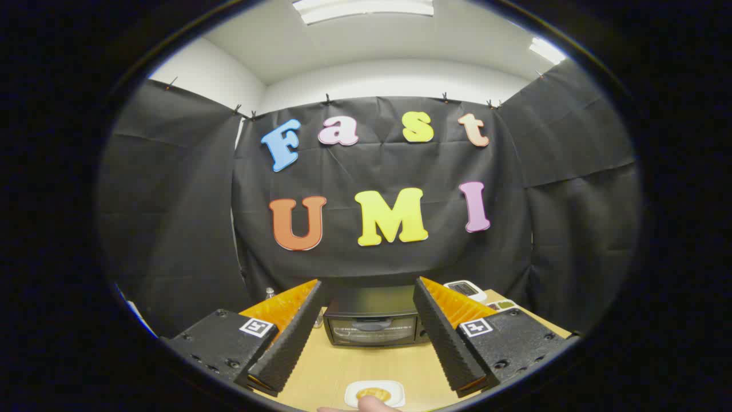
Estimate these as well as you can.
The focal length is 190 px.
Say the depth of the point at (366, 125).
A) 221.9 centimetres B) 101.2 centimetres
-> B
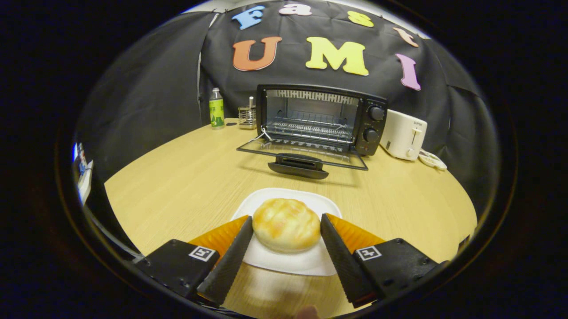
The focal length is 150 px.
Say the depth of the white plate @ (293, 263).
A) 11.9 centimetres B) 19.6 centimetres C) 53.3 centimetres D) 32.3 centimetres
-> A
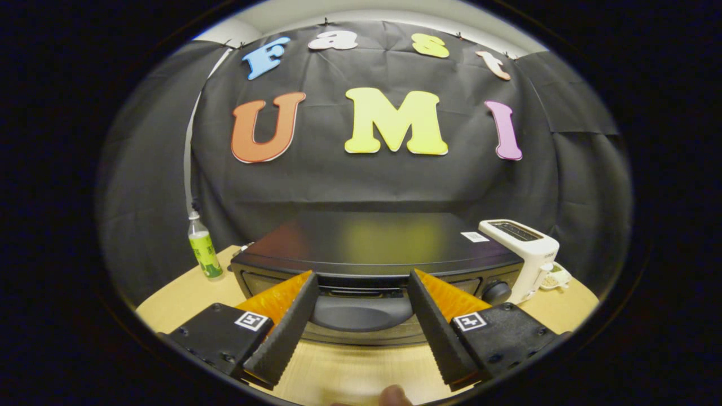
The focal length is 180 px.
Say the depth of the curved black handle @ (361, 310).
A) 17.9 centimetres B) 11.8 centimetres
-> B
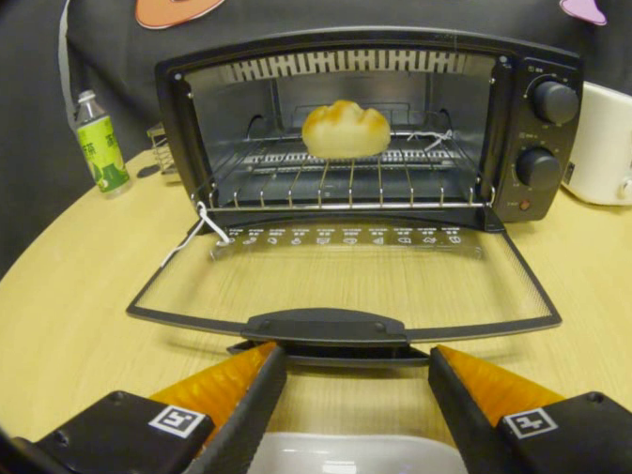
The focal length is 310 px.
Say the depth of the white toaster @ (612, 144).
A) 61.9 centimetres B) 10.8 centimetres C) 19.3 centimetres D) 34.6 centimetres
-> C
